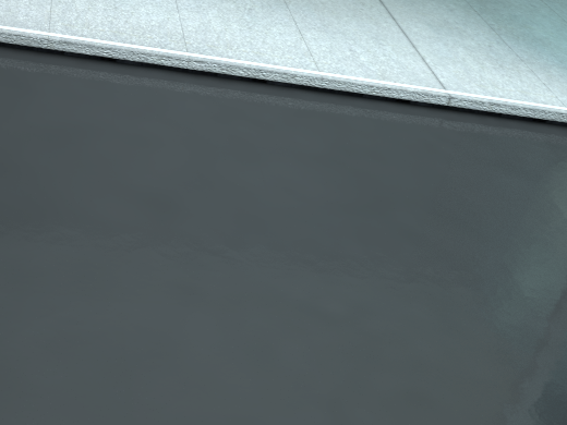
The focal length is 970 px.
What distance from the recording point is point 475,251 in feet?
8.42

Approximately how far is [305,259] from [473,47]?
1728mm

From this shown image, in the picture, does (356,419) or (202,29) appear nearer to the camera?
(356,419)

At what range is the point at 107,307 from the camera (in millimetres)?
1993

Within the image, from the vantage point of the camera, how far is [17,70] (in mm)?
2789

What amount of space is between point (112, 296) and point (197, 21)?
1.53m

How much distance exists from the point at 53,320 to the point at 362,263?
2.63 feet

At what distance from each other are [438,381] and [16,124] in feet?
4.13

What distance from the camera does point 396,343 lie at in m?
2.15

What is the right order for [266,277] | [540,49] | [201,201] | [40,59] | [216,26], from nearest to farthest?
[266,277] → [201,201] → [40,59] → [216,26] → [540,49]

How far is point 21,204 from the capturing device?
222 cm

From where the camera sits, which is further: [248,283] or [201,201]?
[201,201]

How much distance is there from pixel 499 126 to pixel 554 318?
1.05m

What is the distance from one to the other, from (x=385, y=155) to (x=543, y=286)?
63cm

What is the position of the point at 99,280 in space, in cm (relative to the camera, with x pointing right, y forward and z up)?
(-39, 206, -15)

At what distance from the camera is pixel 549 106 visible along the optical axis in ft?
11.1

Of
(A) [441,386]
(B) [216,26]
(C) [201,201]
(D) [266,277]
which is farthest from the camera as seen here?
(B) [216,26]

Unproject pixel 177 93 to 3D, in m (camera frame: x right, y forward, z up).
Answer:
(-0.32, 2.92, 0.36)

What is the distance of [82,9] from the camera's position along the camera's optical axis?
10.3 feet

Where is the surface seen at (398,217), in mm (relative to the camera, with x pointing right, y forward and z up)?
(301, 2612, -10)

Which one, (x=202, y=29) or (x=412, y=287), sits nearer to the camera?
(x=412, y=287)

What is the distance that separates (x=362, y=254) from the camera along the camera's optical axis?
241cm

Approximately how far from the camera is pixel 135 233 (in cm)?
224
